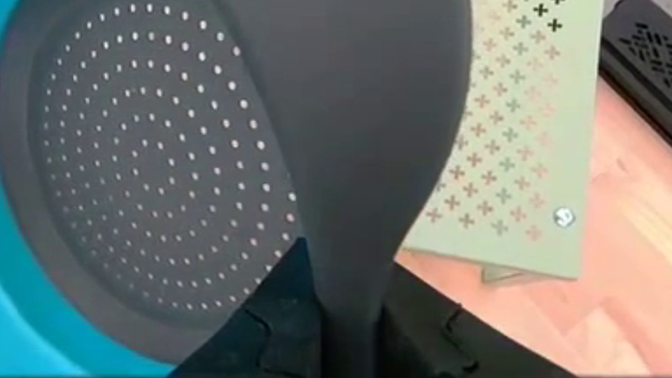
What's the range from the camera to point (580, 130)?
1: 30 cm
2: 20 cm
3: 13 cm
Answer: 1
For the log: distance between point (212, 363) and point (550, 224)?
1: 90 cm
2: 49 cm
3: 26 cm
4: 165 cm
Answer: 3
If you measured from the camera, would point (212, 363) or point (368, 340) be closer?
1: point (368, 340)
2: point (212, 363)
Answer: 2
